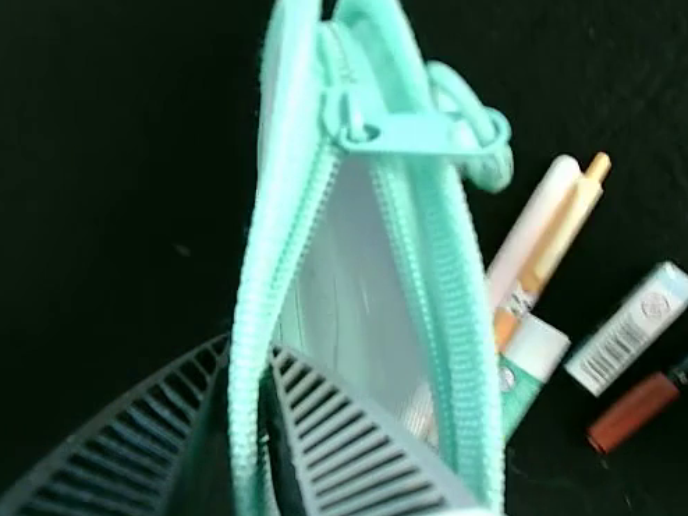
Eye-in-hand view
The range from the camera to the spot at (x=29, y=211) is 31.8cm.
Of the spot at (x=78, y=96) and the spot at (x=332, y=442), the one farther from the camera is the spot at (x=78, y=96).
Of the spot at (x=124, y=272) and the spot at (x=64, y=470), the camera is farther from the spot at (x=124, y=272).
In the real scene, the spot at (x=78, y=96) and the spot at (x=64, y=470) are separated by 27.0cm, point to point.
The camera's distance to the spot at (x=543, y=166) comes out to 27.9cm.
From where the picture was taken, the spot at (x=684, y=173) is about 27.1cm away.
